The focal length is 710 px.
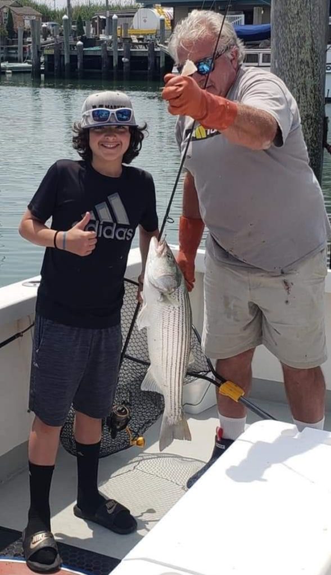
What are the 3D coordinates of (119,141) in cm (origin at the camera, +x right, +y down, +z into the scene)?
(-17, -52, 254)

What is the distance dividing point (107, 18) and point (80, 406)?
2687 inches

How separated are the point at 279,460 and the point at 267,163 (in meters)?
1.26

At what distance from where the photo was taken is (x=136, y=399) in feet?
11.7

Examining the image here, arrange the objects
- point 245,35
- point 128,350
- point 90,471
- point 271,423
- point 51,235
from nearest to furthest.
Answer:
1. point 271,423
2. point 51,235
3. point 90,471
4. point 128,350
5. point 245,35

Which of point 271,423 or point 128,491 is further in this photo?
point 128,491

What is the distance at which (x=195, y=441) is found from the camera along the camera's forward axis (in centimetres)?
363

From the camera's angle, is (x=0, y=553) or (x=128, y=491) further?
(x=128, y=491)

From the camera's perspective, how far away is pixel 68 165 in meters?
2.52

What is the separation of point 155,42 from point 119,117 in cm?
4513

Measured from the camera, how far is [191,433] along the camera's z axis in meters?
3.72

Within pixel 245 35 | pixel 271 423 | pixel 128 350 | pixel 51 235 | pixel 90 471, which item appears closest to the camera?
pixel 271 423

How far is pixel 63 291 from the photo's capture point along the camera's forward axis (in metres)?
2.51

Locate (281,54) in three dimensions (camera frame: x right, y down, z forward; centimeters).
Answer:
(66, -133, 403)

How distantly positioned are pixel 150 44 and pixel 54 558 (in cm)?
4658

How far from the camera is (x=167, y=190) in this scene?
1498 cm

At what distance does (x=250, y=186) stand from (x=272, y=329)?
23.5 inches

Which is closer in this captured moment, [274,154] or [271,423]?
[271,423]

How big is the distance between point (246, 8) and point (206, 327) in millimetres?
42953

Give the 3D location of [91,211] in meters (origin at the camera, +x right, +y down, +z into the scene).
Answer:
(-0.26, -0.27, 2.51)

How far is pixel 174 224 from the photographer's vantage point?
40.4ft

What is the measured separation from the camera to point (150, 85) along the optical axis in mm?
43781

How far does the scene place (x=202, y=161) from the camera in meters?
2.72
